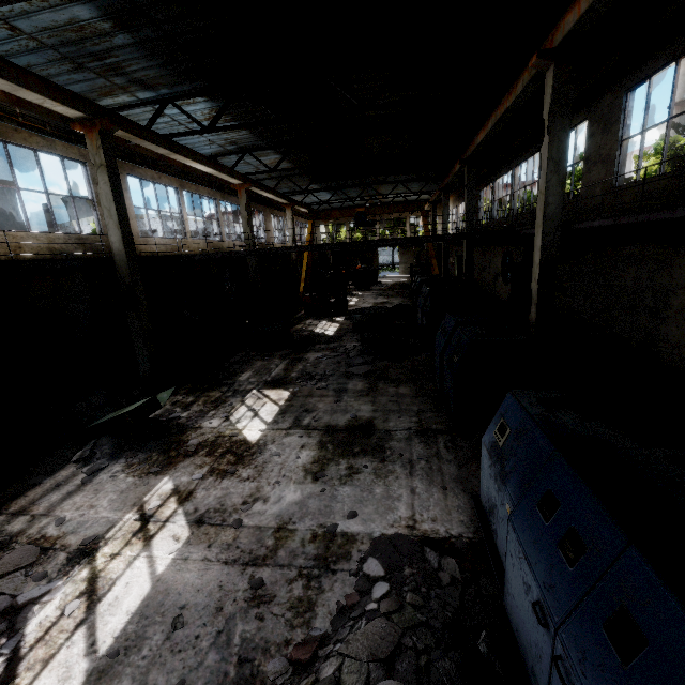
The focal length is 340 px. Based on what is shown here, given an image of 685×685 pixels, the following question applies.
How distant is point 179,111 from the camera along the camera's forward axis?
13727 millimetres

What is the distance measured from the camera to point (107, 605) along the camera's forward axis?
3914 millimetres

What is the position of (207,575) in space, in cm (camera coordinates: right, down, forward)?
(-166, 285, 420)

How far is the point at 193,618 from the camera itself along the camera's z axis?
12.1ft

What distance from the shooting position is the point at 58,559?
15.1 feet

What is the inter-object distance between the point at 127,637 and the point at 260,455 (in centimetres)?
328

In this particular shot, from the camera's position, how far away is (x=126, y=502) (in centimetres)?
560

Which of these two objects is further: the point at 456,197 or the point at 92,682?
the point at 456,197

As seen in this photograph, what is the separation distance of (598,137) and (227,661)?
15.8 metres

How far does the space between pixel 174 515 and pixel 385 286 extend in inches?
1230

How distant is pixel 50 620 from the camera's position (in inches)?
149

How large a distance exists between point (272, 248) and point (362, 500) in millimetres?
10888

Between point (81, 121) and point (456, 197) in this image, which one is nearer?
point (81, 121)

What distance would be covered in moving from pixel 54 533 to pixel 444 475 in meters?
6.01

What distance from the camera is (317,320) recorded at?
1962 cm

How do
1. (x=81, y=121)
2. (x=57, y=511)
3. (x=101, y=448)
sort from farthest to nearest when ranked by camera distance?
(x=81, y=121)
(x=101, y=448)
(x=57, y=511)

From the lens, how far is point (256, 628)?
355 cm

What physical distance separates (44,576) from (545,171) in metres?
12.1

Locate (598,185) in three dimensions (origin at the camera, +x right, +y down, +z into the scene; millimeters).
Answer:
(8496, -5197, 11352)

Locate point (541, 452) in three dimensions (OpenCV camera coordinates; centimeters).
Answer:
(199, 110, 344)

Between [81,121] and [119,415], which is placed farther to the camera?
[81,121]

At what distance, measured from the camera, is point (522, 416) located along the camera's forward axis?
400cm

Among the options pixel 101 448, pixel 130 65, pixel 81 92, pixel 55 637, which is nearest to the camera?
pixel 55 637
